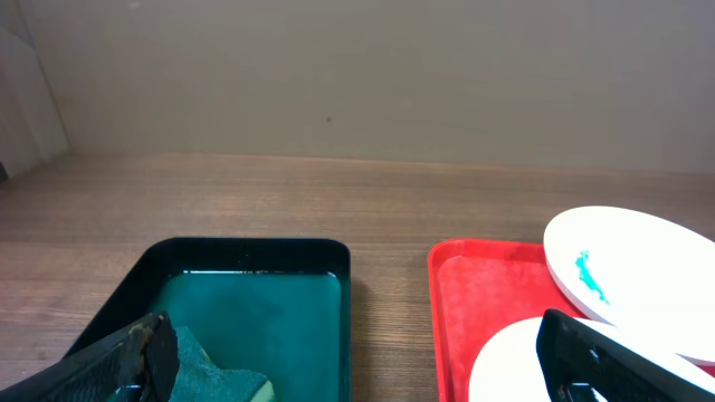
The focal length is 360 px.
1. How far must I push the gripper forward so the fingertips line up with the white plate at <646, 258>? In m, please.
~0.243m.
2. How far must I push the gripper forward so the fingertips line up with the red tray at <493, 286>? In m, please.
~0.208m.
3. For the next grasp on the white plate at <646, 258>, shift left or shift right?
Right.
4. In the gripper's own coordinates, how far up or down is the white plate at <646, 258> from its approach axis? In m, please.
Down by 0.146m.
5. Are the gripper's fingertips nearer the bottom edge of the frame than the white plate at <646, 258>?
Yes.
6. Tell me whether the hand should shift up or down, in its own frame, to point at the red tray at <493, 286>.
Down.
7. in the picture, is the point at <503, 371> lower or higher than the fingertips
Lower.
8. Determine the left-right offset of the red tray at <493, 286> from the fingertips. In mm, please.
Right by 131mm.
